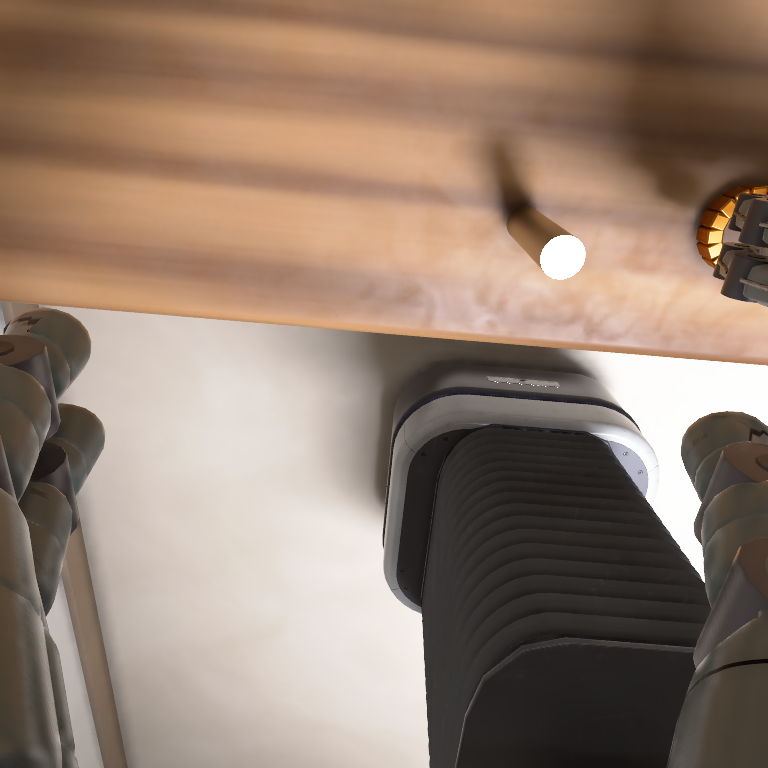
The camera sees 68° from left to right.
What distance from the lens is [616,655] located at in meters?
0.534

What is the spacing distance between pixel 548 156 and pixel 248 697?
1765mm

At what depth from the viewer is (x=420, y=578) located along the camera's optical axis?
1096mm

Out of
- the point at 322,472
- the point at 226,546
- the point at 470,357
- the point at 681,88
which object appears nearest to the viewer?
the point at 681,88

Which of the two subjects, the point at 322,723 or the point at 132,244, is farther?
the point at 322,723

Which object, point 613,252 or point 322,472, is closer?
point 613,252

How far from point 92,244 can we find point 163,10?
137 millimetres

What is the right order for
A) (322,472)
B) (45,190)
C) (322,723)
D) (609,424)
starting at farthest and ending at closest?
(322,723), (322,472), (609,424), (45,190)

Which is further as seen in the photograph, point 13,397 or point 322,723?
point 322,723

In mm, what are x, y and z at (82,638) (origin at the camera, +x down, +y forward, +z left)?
(654, 1448, 775)

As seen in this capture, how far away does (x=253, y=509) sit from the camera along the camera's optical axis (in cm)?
135.5

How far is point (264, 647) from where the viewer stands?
1.559m

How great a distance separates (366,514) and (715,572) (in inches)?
51.19

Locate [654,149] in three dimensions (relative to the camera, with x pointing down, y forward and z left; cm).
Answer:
(-13.1, 31.6, -15.2)

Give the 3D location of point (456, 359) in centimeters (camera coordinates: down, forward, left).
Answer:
(-5.1, 117.4, -15.1)

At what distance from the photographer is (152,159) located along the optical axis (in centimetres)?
32.5

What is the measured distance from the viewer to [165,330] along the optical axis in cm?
116.3

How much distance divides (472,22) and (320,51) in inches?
3.18

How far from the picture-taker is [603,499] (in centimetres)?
76.8

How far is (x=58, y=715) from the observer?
0.226 feet

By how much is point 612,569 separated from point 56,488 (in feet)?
2.144

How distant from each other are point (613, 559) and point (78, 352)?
26.65 inches

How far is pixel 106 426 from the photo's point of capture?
126.6cm
